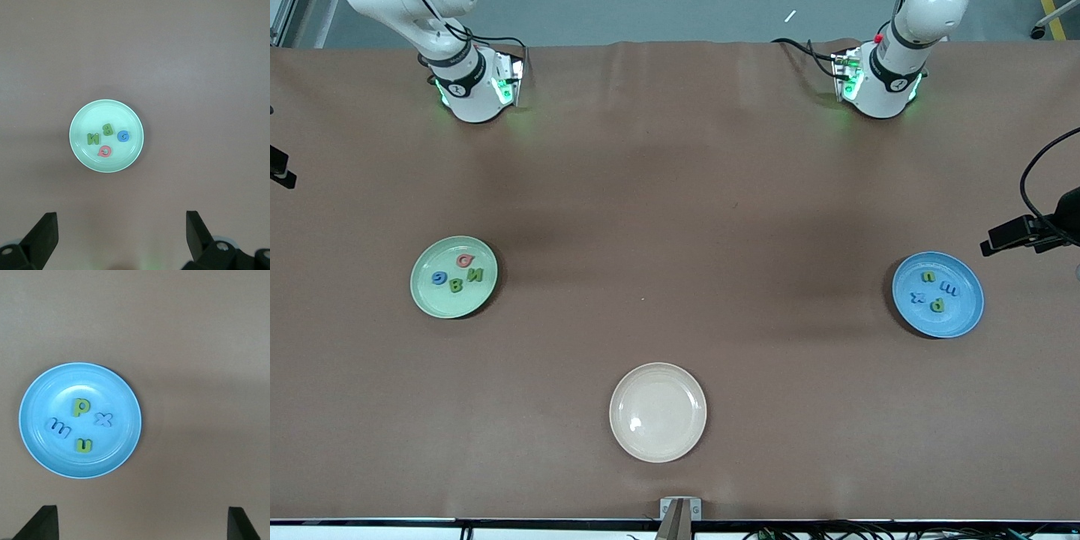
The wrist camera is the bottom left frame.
(1) How far should the hand move laterally to line up with the bright blue plate at [46, 390]? Round it. Spell it out.
Solution: Left: seven inches.
(2) remaining TCP advance to the bright blue plate at [46, 390]? Round it. Spell it out.
Solution: Thirteen inches.
(3) Need the vertical delta between the gripper's pointing axis and the bright blue plate at [46, 390] in gripper coordinates. Round it. Spell it out.
Solution: Up: three inches.
